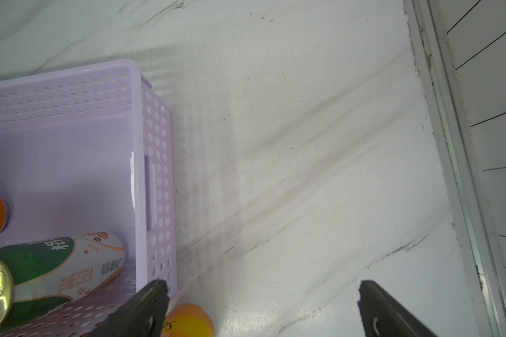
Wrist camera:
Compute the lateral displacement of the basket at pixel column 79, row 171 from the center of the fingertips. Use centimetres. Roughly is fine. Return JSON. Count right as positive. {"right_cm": -26}
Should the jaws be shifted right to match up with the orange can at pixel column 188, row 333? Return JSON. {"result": false}
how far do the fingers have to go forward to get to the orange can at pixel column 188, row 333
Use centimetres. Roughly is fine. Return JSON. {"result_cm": 5}
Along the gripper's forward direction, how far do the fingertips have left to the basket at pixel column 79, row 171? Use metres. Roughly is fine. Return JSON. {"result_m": 0.19}
